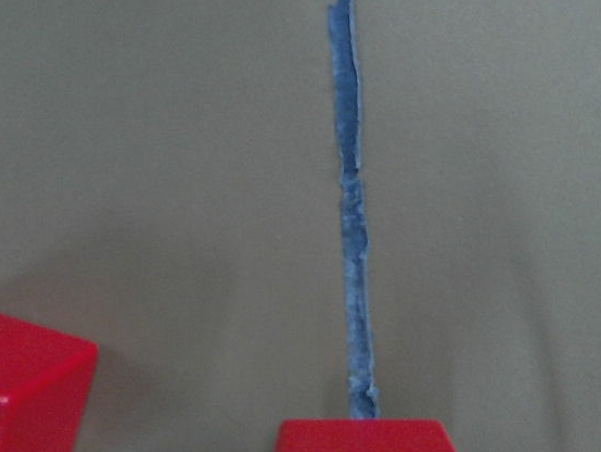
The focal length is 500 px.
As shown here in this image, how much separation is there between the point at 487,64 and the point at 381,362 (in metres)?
0.105

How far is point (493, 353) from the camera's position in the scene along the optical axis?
0.549 ft

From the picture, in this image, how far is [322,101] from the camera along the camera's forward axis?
16.7 centimetres

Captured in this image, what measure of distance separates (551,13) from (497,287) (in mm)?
92

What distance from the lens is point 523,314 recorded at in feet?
0.545

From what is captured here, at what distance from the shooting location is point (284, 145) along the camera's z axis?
0.169 metres

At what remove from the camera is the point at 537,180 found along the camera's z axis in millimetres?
164

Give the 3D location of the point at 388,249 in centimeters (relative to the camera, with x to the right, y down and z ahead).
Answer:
(3.0, 0.8, 16.8)

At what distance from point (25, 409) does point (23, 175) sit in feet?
0.265

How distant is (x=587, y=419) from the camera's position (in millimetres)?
166

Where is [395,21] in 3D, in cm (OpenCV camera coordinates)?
(3.2, -6.8, 16.4)

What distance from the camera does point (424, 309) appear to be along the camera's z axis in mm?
168

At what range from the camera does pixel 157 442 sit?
17.6 cm

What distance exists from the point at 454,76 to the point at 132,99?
0.355ft

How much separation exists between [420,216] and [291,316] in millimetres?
55

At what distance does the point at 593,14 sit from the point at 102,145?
0.557 ft

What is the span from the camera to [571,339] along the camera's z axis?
166 mm

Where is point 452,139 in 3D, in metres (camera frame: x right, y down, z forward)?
(0.051, -0.029, 0.165)
